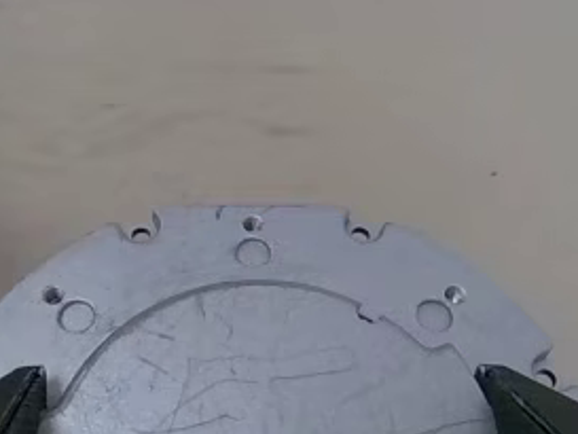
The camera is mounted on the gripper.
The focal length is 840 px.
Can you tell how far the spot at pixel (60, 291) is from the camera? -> Roughly 11.1 cm.
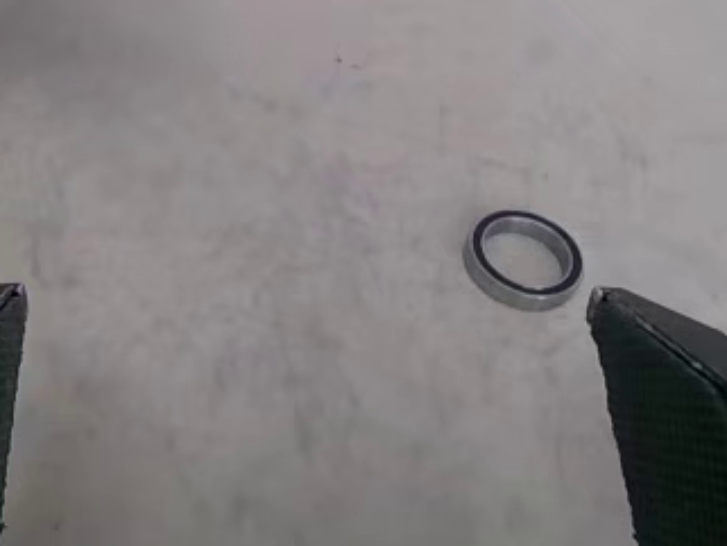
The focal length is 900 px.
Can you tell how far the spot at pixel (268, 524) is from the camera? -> Roughly 11.5 cm.
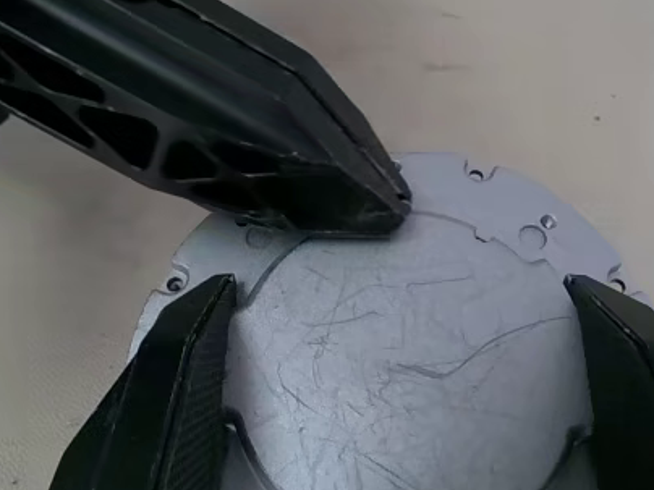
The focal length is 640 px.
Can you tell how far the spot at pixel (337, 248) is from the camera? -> Roughly 10.8 cm.
